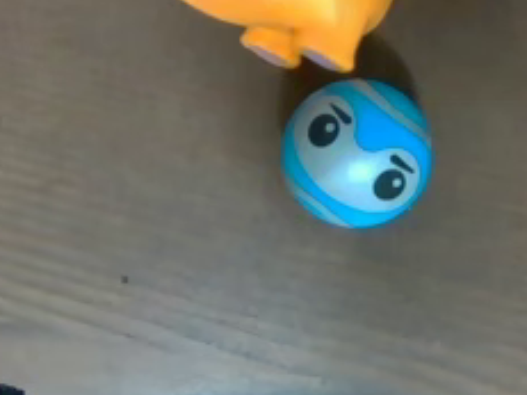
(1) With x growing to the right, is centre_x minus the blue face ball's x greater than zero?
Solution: no
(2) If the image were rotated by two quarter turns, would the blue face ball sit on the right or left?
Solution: left
